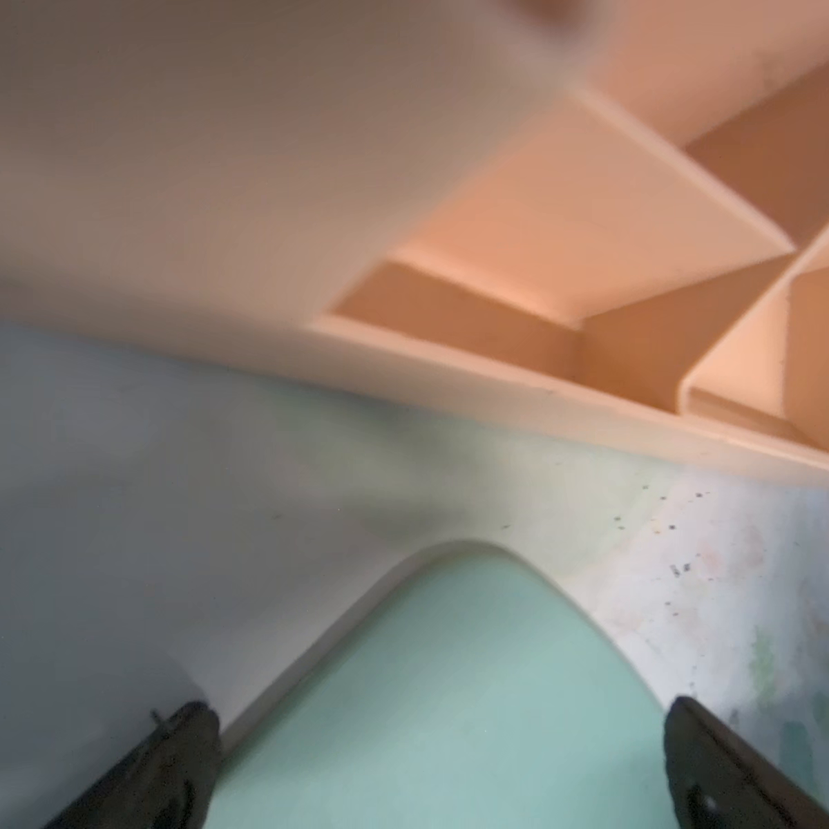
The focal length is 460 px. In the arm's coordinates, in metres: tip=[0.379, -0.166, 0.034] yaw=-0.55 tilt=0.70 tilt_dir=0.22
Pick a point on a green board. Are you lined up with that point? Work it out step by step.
Green board: pixel (478, 712)
Where the gripper would land if it went straight down: (402, 647)
Error right in the picture ≈ 0.021 m
Error up in the picture ≈ -0.021 m
Picture right, in the arm's axes = (cos(yaw), sin(yaw)) = (cos(-0.55), sin(-0.55)) = (0.853, -0.523)
Picture up, in the arm's axes = (-sin(yaw), cos(yaw)) = (0.523, 0.853)
Move = error right · picture right + error up · picture up = 0.021 · (0.853, -0.523) + (-0.021) · (0.523, 0.853) = (0.007, -0.029) m
New position = tip + move = (0.379, -0.166) + (0.007, -0.029) = (0.386, -0.195) m
Distance to move = √(0.007² + (-0.029)²) = 0.030 m
Lined up (within 0.02 m)? 0.030 ≥ 0.02, so no
